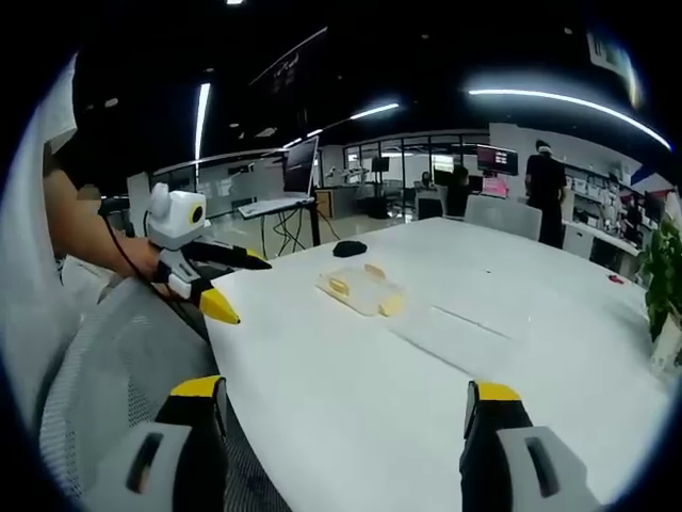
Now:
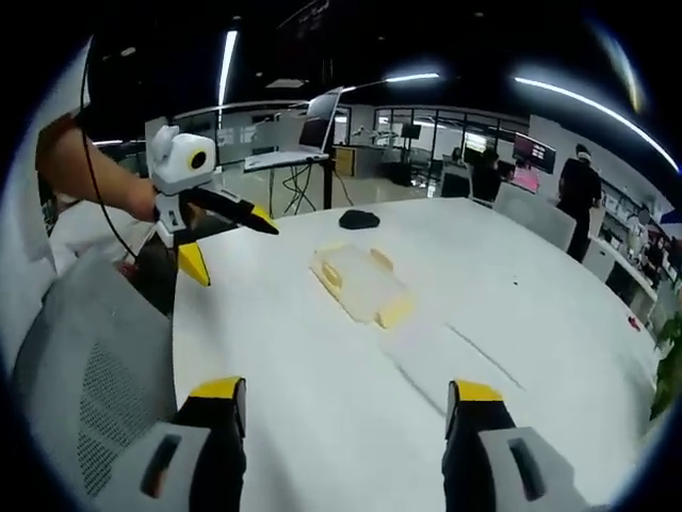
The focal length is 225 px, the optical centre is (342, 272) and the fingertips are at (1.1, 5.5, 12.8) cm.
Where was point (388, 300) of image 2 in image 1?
[387, 298]
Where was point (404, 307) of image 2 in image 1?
[402, 300]
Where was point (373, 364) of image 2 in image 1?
[385, 339]
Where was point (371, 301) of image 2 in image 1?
[373, 300]
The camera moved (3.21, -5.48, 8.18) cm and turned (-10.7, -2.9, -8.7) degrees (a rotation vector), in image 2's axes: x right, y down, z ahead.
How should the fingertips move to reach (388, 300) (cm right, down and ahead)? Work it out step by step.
Same point in image 1: (387, 298)
Lens distortion: small
Corrected for the turn = (387, 298) rotated by (10.7, 2.9, 8.7) degrees = (397, 263)
Parallax in y = 263 - 300 = -37 px
Pixels from centre = 263 - 272 = -9 px
Depth = (focal length * move down - pixels from centre * move ahead) / parallax = (225 * (-5.48) - (-9) * 8.18) / (-37) = (-1233 - (-73.62)) / (-37) = -1159.38 / (-37) = 31.3 cm
Right of the camera ≈ 6.6 cm
Down from the camera ≈ 4.0 cm
Offset = (right, down, depth) - fingertips = (6.6, 4.0, 31.3) - (1.1, 5.5, 12.8) = (5.5, -1.5, 18.5) cm
Between the fingers? no
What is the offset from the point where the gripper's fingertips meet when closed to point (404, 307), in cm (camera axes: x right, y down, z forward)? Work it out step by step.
Same point in image 1: (402, 300)
Lens distortion: small
Corrected for the turn = (402, 300) rotated by (10.7, 2.9, 8.7) degrees = (412, 268)
Parallax in y = 268 - 307 = -39 px
Pixels from centre = 268 - 272 = -4 px
Depth = (focal length * move down - pixels from centre * move ahead) / parallax = (225 * (-5.48) - (-4) * 8.18) / (-39) = (-1233 - (-32.72)) / (-39) = -1200.28 / (-39) = 30.8 cm
Right of the camera ≈ 8.9 cm
Down from the camera ≈ 4.9 cm
Offset = (right, down, depth) - fingertips = (8.9, 4.9, 30.8) - (1.1, 5.5, 12.8) = (7.8, -0.6, 18.0) cm
Between the fingers? no
